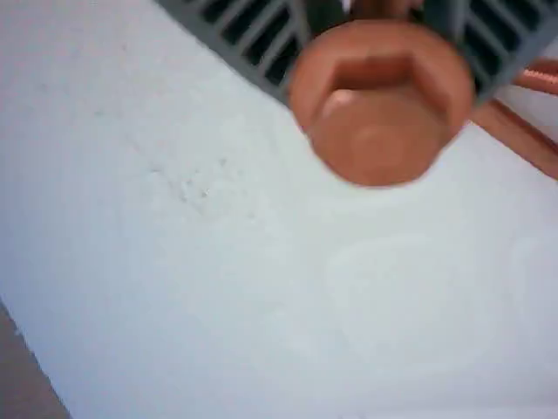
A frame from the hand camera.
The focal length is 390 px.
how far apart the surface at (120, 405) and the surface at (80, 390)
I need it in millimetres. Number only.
23
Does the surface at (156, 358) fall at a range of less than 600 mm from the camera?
yes
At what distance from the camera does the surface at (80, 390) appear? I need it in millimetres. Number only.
211
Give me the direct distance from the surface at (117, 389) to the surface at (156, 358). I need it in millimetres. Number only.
25
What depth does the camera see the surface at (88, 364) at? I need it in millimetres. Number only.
216
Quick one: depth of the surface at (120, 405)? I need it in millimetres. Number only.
213
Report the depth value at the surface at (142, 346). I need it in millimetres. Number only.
228
